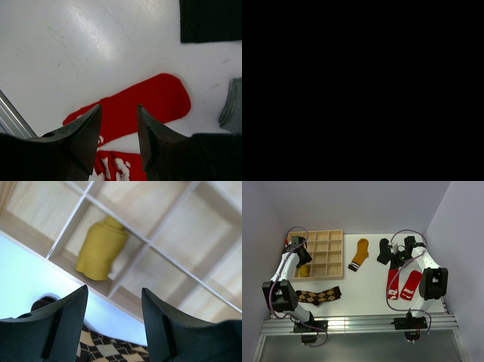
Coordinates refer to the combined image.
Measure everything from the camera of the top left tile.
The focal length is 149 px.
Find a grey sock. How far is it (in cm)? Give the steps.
Position in the image: (231, 107)
Endpoints: (230, 82), (230, 131)
Size in the image = 131 - 82 = 49 px
Physical size ≈ 7.2 cm
Depth = focal length × physical size / size in the image = 149 × 7.2 / 49 = 21.9 cm
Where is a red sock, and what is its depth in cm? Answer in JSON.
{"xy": [143, 102], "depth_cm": 24.5}
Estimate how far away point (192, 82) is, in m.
0.22
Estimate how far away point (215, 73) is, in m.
0.21
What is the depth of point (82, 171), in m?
0.09
